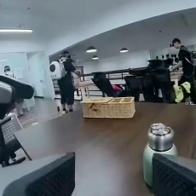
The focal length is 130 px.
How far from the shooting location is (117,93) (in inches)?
104.76

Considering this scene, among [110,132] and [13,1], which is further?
[13,1]

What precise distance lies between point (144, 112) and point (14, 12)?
569.0cm

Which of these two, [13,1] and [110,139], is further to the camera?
[13,1]

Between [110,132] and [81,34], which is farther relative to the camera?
[81,34]

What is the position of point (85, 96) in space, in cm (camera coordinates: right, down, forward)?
(-32.1, -5.5, 333.5)

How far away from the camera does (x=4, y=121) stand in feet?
3.359

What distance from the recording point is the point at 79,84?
3.130 meters

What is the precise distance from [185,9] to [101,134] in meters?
2.906

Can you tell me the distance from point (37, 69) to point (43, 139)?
590.7 cm

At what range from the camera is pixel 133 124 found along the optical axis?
1.905 ft

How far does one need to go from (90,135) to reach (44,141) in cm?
20.8

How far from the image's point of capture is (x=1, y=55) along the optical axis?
441.7 cm

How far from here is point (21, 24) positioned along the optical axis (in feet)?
14.313

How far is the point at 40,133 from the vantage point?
0.638m

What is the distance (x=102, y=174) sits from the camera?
315mm

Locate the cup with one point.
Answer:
(158,152)

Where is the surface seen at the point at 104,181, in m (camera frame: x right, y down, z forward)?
(0.012, 0.209, 0.292)
